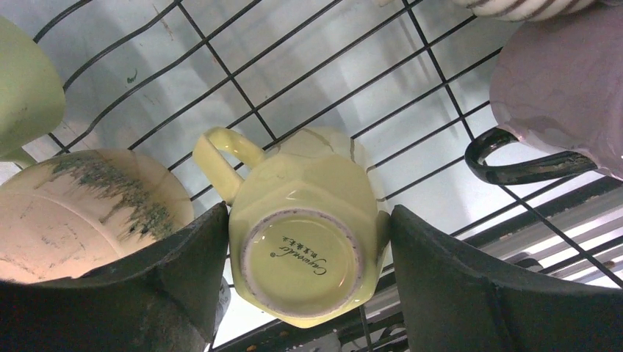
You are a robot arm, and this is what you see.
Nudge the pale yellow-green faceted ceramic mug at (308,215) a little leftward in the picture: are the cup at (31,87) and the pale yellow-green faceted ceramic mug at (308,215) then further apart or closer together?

Closer together

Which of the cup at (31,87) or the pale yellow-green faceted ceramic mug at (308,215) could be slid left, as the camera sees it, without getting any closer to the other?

The cup

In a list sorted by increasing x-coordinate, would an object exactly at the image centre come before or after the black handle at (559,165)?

Before

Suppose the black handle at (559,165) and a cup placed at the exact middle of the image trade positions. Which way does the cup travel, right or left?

Right

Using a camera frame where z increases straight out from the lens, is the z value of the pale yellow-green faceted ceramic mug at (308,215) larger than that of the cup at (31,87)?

No

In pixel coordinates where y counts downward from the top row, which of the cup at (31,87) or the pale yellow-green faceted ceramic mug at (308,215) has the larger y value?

The pale yellow-green faceted ceramic mug

